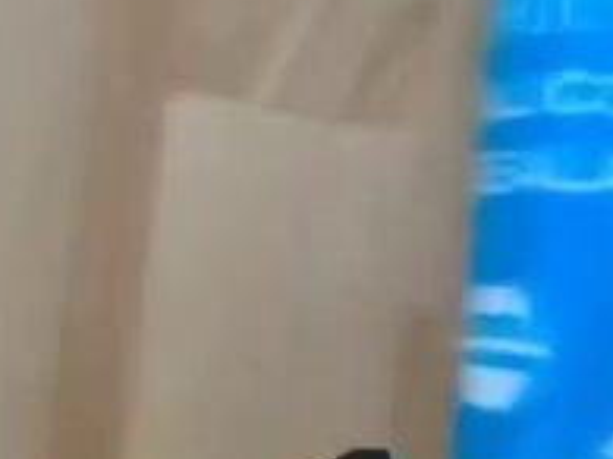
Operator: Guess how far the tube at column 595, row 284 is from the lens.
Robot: 0.151m
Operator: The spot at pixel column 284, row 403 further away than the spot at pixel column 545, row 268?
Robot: yes
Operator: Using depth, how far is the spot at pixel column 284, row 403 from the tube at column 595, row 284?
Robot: 0.067m
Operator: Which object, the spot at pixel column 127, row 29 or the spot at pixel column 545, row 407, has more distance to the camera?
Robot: the spot at pixel column 127, row 29
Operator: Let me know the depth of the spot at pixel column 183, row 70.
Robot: 0.197m
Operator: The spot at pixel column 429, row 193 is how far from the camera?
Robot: 0.197m
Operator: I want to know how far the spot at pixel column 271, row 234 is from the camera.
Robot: 0.195m
